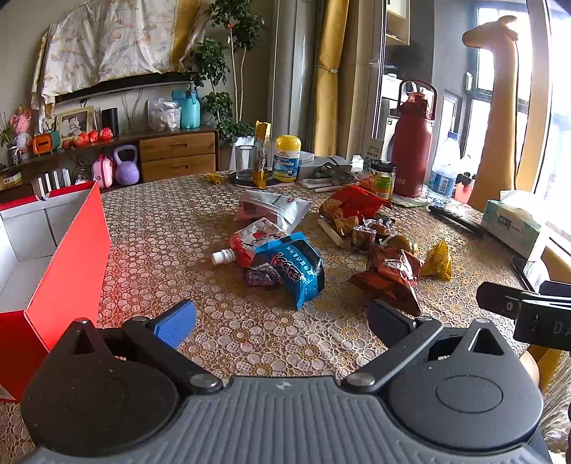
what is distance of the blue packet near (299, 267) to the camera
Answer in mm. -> The blue packet near (299, 267) sits about 278 mm away.
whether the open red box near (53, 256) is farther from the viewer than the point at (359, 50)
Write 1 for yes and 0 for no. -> 0
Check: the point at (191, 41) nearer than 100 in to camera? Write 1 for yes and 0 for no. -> 1
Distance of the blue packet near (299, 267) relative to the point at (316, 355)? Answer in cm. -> Around 9.4 cm.
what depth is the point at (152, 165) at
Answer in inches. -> That's 57.6 in.
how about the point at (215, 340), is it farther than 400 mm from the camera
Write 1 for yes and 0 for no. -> 0
